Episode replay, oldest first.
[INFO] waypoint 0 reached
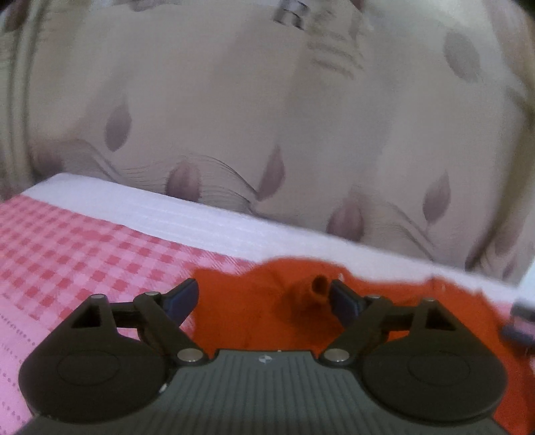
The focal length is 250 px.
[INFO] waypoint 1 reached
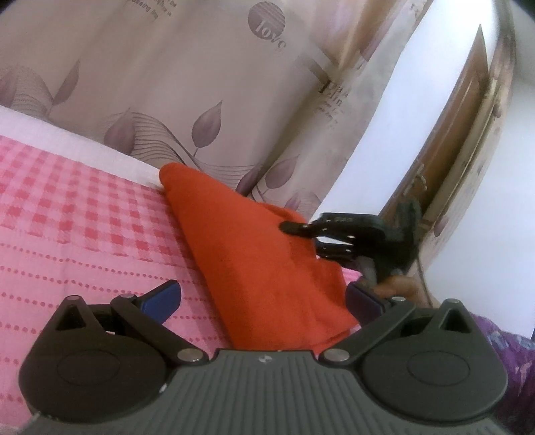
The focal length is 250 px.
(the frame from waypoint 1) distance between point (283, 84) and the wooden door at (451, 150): 1.095 m
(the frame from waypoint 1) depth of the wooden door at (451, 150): 0.982 m
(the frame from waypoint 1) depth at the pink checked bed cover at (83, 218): 0.184 m
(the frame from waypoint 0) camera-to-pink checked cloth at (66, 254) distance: 0.201 m
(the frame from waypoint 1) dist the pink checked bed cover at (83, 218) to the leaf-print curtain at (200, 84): 0.289 m
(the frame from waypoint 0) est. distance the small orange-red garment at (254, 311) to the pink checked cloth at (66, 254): 0.201 m
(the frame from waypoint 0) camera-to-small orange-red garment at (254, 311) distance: 0.193 m
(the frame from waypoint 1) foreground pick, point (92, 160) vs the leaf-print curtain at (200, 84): point (92, 160)
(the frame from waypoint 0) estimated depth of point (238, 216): 0.342 m
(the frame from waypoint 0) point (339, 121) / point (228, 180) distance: 0.169 m
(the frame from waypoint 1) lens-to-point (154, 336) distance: 0.066 m
